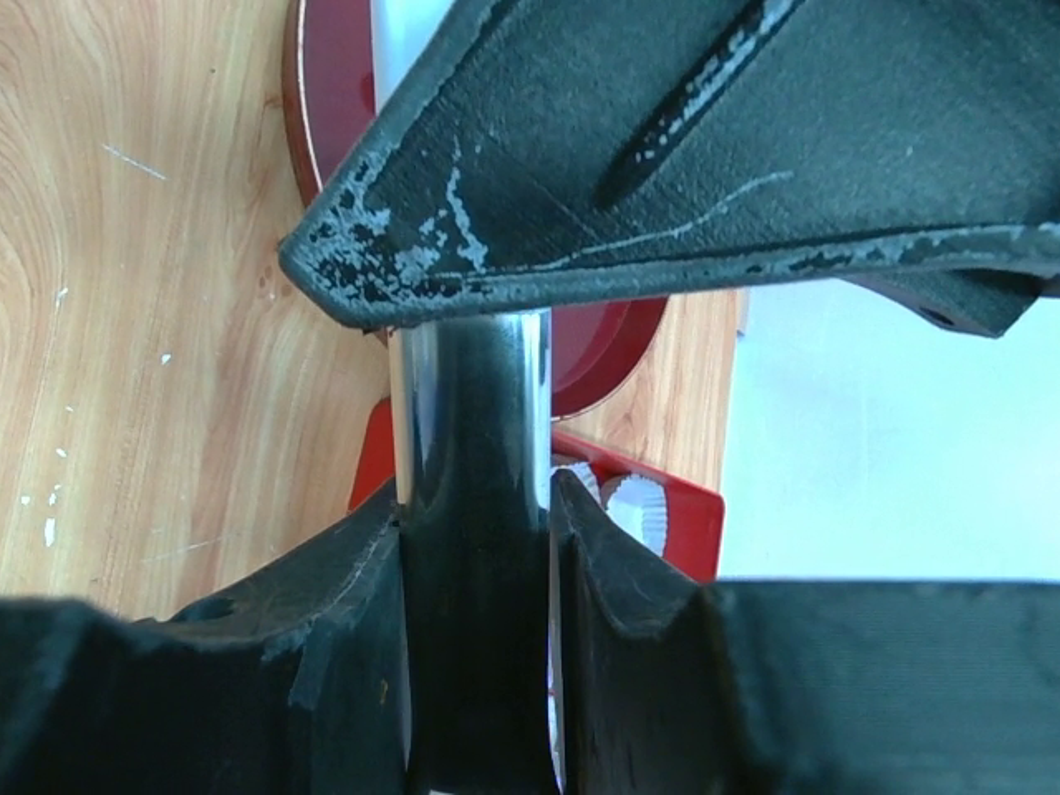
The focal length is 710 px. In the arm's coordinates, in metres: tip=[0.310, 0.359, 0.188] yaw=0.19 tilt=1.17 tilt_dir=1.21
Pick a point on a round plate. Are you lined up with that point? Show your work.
Round plate: pixel (605, 332)
Spot straight below the gripper: (141, 451)
Gap right in the picture ≈ 0.288 m
Gap up in the picture ≈ 0.066 m
Picture right, in the arm's axes = (cos(yaw), sin(yaw)) = (cos(0.19), sin(0.19)) = (0.982, 0.189)
Picture up, in the arm's axes = (-sin(yaw), cos(yaw)) = (-0.189, 0.982)
Move = gap right × picture right + gap up × picture up = 0.288 × (0.982, 0.189) + 0.066 × (-0.189, 0.982) = (0.270, 0.119) m
New position = tip + move = (0.310, 0.359) + (0.270, 0.119) = (0.580, 0.478) m
Distance to move = √(0.270² + 0.119²) = 0.295 m
Lined up (within 0.02 m)? 0.295 ≥ 0.02, so no
